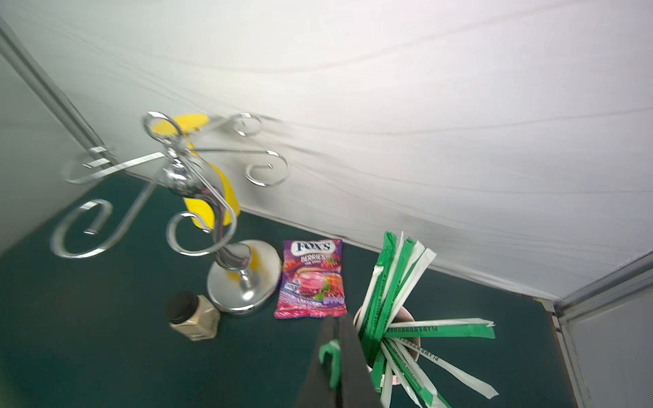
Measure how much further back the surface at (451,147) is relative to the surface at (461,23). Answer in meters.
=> about 0.091 m
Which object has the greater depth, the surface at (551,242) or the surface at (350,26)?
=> the surface at (551,242)
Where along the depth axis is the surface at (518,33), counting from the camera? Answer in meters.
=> about 0.231 m
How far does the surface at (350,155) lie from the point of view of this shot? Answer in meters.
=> about 0.392 m
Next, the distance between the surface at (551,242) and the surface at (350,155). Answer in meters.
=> about 0.366 m
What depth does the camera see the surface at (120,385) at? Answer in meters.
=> about 0.363 m
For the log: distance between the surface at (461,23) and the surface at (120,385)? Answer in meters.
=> about 0.661 m
